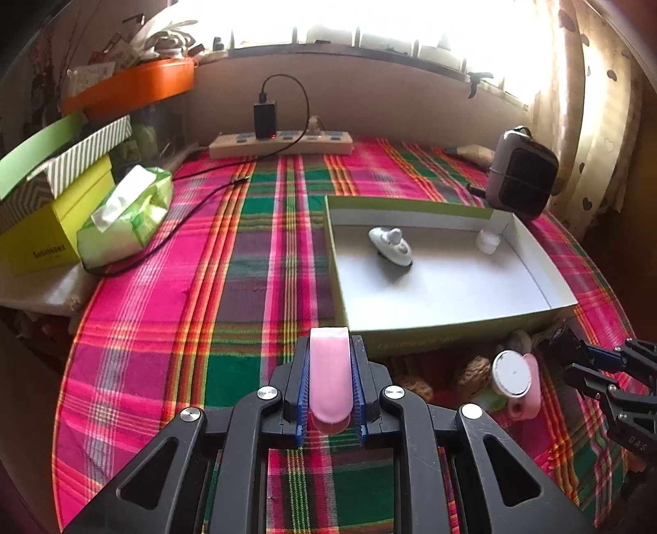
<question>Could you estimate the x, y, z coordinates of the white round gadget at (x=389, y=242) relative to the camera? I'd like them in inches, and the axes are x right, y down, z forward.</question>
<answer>(2.0, -1.2, 8.1)</answer>
